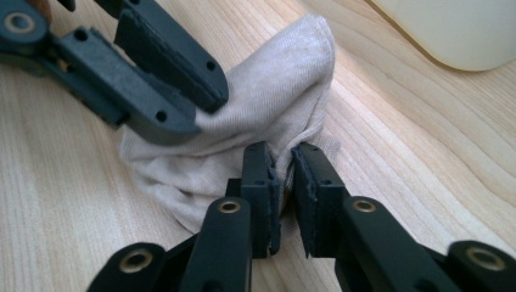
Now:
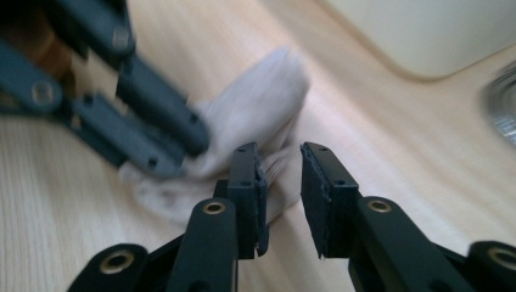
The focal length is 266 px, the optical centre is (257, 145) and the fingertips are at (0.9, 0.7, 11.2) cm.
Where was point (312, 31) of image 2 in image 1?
[338, 11]
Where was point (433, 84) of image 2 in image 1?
[473, 77]
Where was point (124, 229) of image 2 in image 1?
[119, 218]
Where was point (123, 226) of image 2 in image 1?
[118, 215]
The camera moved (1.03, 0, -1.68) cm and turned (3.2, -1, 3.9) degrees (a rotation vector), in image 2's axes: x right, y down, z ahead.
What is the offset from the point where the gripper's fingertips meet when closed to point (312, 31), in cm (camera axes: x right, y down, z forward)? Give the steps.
Same point in image 1: (338, 11)
Lens distortion: small
Corrected for the turn = (338, 11) rotated by (-3.2, 1, -3.9) degrees = (332, 23)
Parallax in x = 332 - 312 = 20 px
Pixels from centre = 332 - 257 = 75 px
Depth = (focal length * move right - pixels from centre * move ahead) / parallax = (266 * 1.03 - 75 * (-1.68)) / 20 = (273.98 - (-126)) / 20 = 399.98 / 20 = 20.0 cm
Right of the camera = (x - centre x) * depth / focal length = (312 - 257) * 20.0 / 266 = 4.1 cm
Down from the camera = (y - centre y) * depth / focal length = (31 - 145) * 20.0 / 266 = -8.6 cm
From the fingertips = (right, down, depth) - fingertips = (4.1, -8.6, 20.0) - (0.9, 0.7, 11.2) = (3.2, -9.3, 8.8) cm
Between the fingers? no
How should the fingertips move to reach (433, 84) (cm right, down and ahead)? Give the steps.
Same point in image 1: (473, 77)
Lens distortion: small
Corrected for the turn = (473, 77) rotated by (-3.2, 1, -3.9) degrees = (473, 77)
Parallax in x = 473 - 433 = 40 px
Pixels from centre = 473 - 257 = 216 px
Depth = (focal length * move right - pixels from centre * move ahead) / parallax = (266 * 1.03 - 216 * (-1.68)) / 40 = (273.98 - (-362.88)) / 40 = 636.86 / 40 = 15.9 cm
Right of the camera: about 10.7 cm
Down from the camera: about -3.7 cm
From the fingertips = (right, down, depth) - fingertips = (10.7, -3.7, 15.9) - (0.9, 0.7, 11.2) = (9.8, -4.4, 4.7) cm
Between the fingers? no
